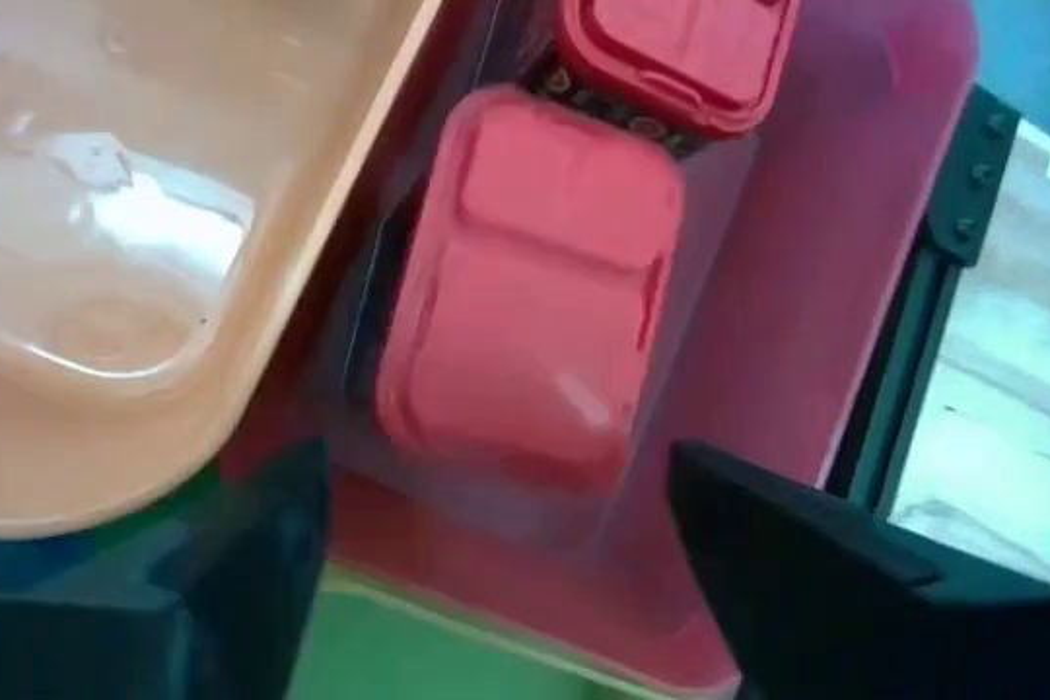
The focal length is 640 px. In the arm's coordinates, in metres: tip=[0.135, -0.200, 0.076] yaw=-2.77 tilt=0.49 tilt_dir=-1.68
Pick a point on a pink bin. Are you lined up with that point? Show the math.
Pink bin: pixel (875, 232)
Going straight down, the gripper lands at: (505, 461)
Gap right in the picture ≈ 0.111 m
Gap up in the picture ≈ 0.054 m
Picture right, in the arm's axes = (cos(yaw), sin(yaw)) = (cos(-2.77), sin(-2.77)) = (-0.932, -0.363)
Picture up, in the arm's axes = (-sin(yaw), cos(yaw)) = (0.363, -0.932)
Move = gap right × picture right + gap up × picture up = 0.111 × (-0.932, -0.363) + 0.054 × (0.363, -0.932) = (-0.084, -0.091) m
Target = tip + move = (0.135, -0.200) + (-0.084, -0.091) = (0.051, -0.291) m
Length of the move = √((-0.084)² + (-0.091)²) = 0.124 m
Lined up (within 0.02 m)? 0.124 ≥ 0.02, so no
